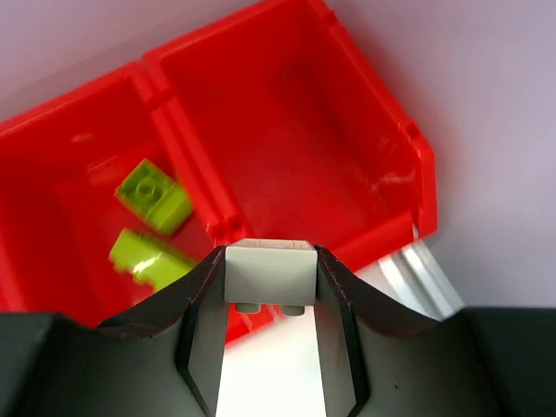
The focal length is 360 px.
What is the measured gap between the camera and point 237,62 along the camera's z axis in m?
0.254

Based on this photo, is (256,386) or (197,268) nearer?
(197,268)

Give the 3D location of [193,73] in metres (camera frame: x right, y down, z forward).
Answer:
(-0.057, -0.092, 0.243)

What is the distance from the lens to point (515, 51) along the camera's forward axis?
0.487 feet

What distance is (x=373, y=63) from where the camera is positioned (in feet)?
0.772

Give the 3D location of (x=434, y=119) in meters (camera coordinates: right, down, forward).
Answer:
(0.093, -0.053, 0.214)

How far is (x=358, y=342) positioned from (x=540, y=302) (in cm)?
19.7

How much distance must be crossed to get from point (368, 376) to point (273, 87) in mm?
267

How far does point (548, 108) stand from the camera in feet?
0.487

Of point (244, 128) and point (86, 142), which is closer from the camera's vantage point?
point (86, 142)

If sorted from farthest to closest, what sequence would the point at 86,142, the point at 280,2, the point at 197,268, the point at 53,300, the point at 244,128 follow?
the point at 244,128
the point at 86,142
the point at 280,2
the point at 53,300
the point at 197,268

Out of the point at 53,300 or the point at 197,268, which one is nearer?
the point at 197,268

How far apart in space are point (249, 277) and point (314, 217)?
15.2 cm

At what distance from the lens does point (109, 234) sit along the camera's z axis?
0.881ft

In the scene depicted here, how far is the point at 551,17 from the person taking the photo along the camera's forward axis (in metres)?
0.130

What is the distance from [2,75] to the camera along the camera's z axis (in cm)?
23.5

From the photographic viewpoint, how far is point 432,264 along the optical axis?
27.9cm

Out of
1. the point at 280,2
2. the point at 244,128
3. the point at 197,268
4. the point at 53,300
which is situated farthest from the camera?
the point at 244,128

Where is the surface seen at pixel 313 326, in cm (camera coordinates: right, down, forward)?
(2.5, 8.2, 25.4)

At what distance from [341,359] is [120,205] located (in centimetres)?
23.6

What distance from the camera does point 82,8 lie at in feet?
0.740

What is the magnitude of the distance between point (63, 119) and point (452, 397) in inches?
9.78

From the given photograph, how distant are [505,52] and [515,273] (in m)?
0.132
